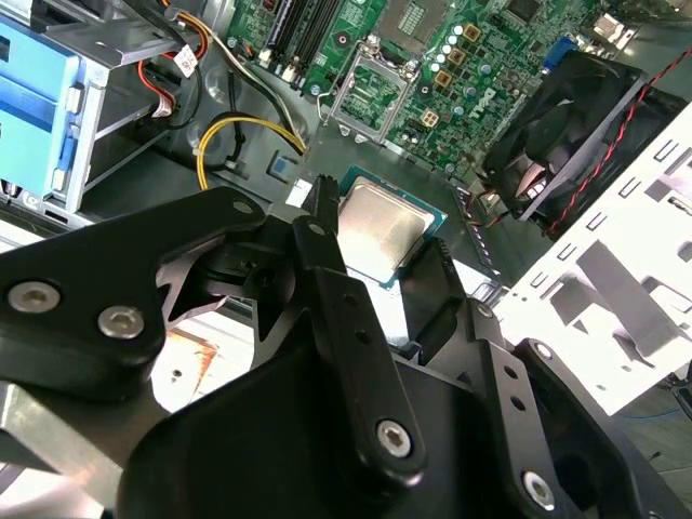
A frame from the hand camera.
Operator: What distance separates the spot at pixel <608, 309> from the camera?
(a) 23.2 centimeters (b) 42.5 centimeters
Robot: b
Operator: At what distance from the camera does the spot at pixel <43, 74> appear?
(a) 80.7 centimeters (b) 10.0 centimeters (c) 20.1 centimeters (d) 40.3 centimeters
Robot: c
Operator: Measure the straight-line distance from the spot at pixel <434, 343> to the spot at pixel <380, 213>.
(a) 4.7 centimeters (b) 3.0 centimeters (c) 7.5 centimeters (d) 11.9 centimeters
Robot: a
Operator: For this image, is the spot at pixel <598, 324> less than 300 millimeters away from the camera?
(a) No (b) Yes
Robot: a
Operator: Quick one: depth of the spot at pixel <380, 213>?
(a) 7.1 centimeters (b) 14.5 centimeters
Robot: b
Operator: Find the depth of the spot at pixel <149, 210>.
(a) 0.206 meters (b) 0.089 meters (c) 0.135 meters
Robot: b
